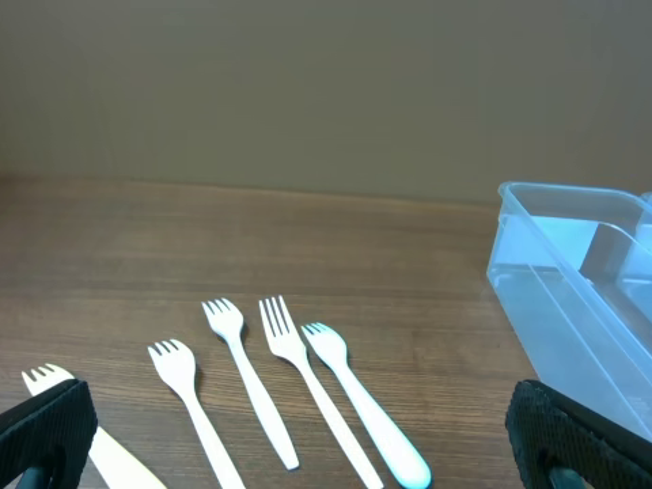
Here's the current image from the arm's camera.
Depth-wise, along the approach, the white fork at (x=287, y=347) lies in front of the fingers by 20.6 cm.
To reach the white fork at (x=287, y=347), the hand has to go left.
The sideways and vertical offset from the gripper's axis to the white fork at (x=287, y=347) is 1.4 cm left and 15.2 cm down.
